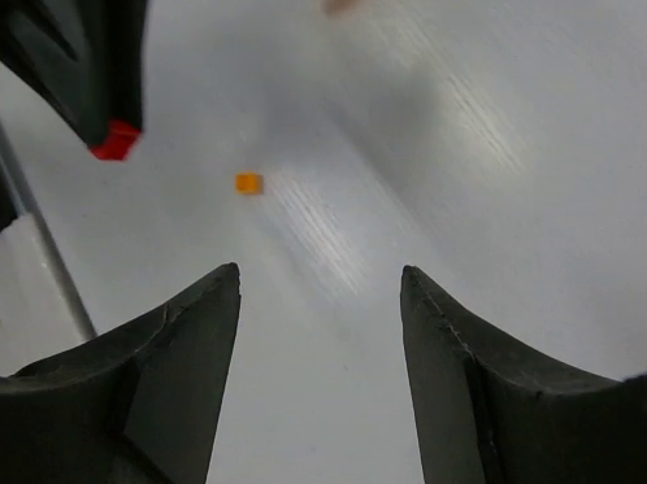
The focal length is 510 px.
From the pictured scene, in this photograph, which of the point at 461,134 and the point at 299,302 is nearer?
the point at 461,134

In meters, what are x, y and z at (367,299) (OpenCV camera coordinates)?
(0.033, 0.043, 0.386)

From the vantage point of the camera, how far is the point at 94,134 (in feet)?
0.705

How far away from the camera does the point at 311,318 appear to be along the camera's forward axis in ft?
1.322

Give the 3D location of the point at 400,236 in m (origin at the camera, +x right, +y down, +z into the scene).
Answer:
(0.057, -0.004, 0.378)

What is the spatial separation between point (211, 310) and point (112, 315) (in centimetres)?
40.1

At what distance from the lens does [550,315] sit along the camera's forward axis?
1.105 ft

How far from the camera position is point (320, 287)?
40.1 centimetres

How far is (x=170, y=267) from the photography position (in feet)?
1.497

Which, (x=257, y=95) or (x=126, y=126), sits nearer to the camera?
(x=126, y=126)

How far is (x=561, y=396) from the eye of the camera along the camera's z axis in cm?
4.3

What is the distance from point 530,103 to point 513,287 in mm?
128

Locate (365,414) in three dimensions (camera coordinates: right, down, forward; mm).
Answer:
(31, 127, 383)

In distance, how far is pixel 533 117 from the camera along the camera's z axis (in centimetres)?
34.5

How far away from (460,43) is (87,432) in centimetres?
37.0

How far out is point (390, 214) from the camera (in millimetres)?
381

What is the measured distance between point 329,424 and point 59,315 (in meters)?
0.288

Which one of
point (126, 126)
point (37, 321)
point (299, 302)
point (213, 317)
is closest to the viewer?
point (213, 317)

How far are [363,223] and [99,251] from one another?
0.264 metres

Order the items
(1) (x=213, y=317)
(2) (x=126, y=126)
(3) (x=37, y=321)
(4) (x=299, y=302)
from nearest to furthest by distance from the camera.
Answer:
(1) (x=213, y=317)
(2) (x=126, y=126)
(4) (x=299, y=302)
(3) (x=37, y=321)

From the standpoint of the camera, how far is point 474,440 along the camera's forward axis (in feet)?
0.222

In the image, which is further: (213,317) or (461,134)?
(461,134)

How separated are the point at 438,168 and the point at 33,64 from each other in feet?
0.852
